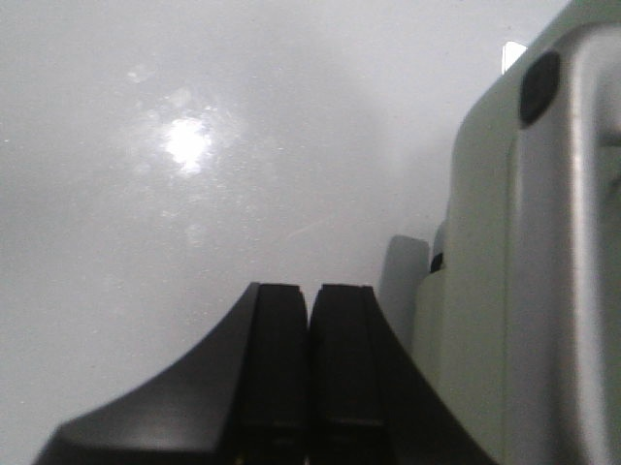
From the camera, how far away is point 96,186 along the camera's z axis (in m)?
0.298

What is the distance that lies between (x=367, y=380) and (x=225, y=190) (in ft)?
0.845

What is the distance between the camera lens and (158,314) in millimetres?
286

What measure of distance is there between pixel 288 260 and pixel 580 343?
221mm

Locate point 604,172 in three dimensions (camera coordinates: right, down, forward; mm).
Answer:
(85, -11, 140)

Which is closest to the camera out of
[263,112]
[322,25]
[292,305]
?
[292,305]

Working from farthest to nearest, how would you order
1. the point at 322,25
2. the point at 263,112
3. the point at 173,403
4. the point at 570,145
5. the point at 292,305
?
the point at 322,25, the point at 263,112, the point at 570,145, the point at 292,305, the point at 173,403

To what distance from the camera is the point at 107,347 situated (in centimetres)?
27.1

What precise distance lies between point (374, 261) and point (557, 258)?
21.8 cm

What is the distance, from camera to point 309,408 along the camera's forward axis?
0.076 metres

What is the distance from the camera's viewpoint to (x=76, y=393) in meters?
0.260

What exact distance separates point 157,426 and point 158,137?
28.1 centimetres

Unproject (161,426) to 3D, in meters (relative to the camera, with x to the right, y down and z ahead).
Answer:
(-0.020, 0.029, 0.065)

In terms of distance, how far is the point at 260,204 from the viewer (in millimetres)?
330

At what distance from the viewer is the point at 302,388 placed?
7.9 cm

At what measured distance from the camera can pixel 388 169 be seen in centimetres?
37.7

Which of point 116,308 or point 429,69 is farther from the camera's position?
point 429,69

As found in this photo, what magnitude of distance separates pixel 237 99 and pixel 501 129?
0.192 m

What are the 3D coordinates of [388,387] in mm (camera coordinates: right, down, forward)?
(13, 29, 79)

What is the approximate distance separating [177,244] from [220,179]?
5.4 cm

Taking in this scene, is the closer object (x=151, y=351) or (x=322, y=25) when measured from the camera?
(x=151, y=351)

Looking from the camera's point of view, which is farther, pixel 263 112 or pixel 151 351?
pixel 263 112

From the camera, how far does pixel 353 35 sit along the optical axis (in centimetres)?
40.9
